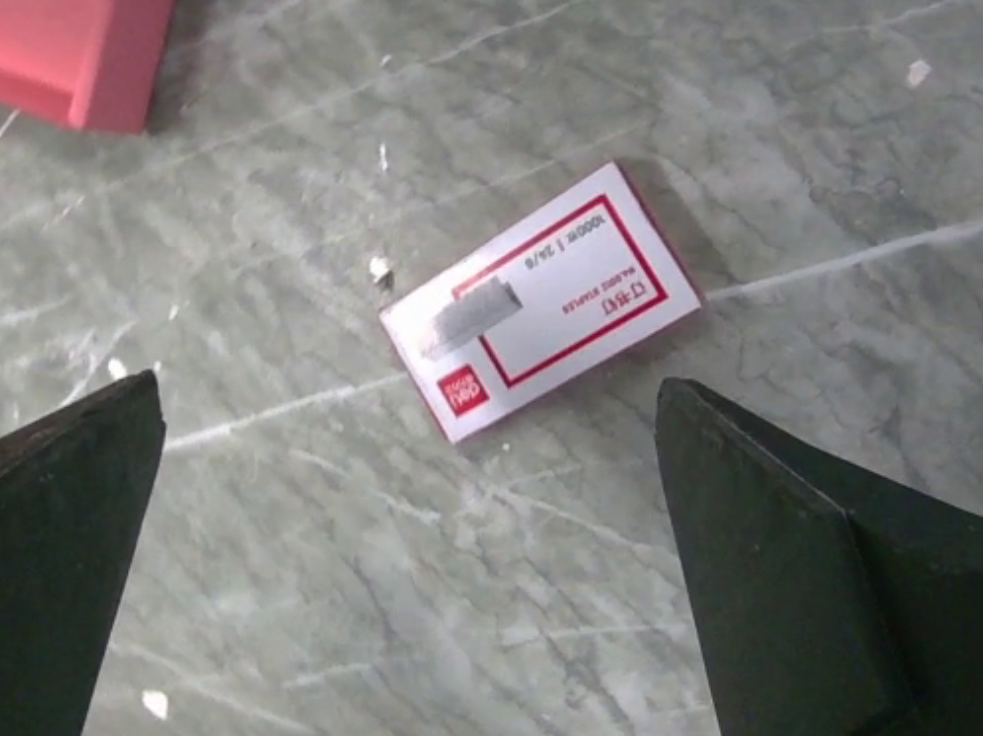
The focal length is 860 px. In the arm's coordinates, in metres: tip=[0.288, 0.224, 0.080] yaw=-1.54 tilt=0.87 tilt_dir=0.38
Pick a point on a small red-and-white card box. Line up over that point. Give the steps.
Small red-and-white card box: at (585, 263)
Going straight down, the gripper lands at: (506, 353)
Error right in the picture: about 0.019 m
Error up in the picture: about 0.021 m
Picture right, in the arm's axes = (cos(yaw), sin(yaw)) = (cos(-1.54), sin(-1.54)) = (0.031, -1.000)
Picture up, in the arm's axes = (-sin(yaw), cos(yaw)) = (1.000, 0.031)
Move = error right * picture right + error up * picture up = 0.019 * (0.031, -1.000) + 0.021 * (1.000, 0.031) = (0.022, -0.018) m
Target = tip + move = (0.288, 0.224) + (0.022, -0.018) = (0.310, 0.206) m
Length of the move = sqrt(0.022^2 + (-0.018)^2) = 0.028 m
Lined up before moving (within 0.02 m)? 0.028 >= 0.02, so no
